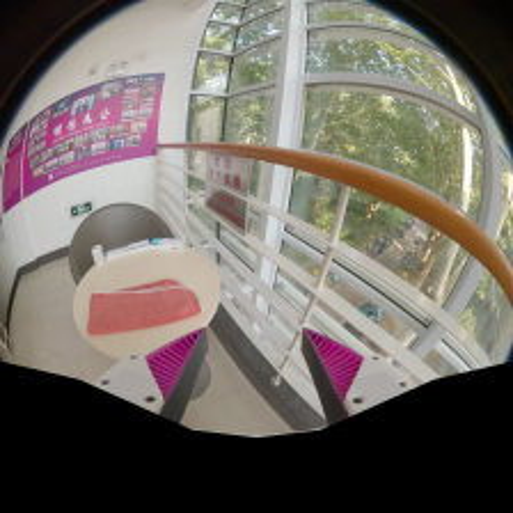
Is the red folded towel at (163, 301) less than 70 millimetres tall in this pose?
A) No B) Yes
B)
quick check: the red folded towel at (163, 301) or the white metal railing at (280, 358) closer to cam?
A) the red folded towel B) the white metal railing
A)
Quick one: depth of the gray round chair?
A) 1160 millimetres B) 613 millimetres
A)
